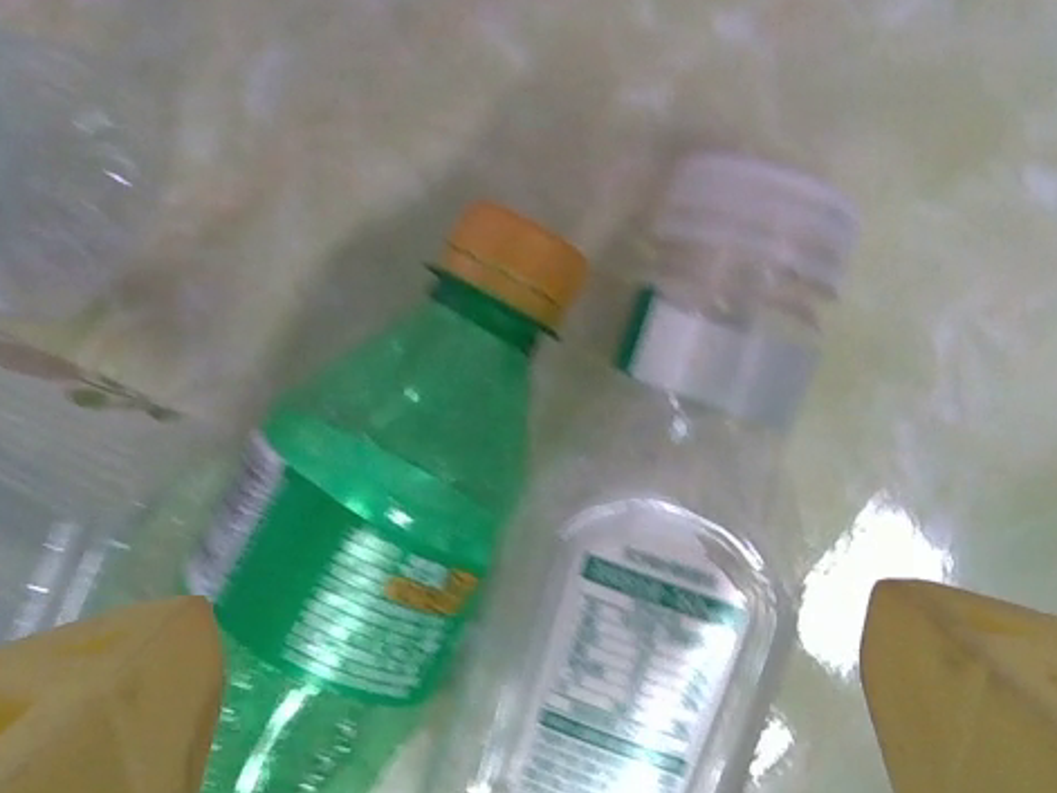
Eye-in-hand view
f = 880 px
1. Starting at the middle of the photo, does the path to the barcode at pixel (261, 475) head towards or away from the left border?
Towards
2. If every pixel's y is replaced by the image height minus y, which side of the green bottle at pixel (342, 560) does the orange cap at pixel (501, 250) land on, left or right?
Right
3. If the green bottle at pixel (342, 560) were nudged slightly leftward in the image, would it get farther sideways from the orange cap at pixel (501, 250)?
Yes
